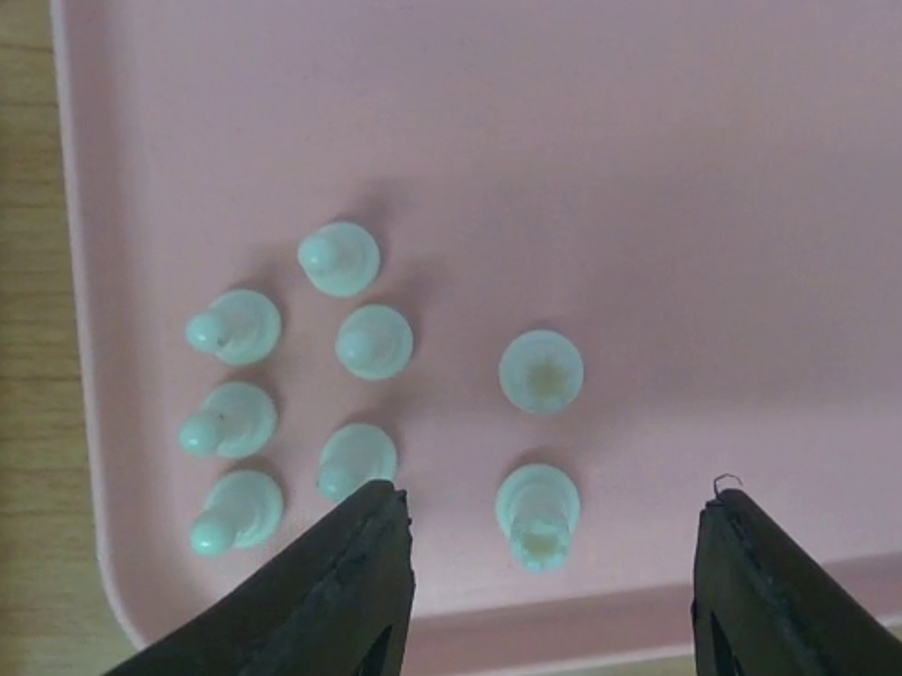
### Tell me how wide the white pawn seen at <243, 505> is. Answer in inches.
0.6 inches

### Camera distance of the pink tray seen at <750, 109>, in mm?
Somewhere near 161 millimeters.

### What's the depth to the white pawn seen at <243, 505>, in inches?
Estimated at 5.7 inches.

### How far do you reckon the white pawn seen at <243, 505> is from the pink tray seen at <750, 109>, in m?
Best guess: 0.136 meters.

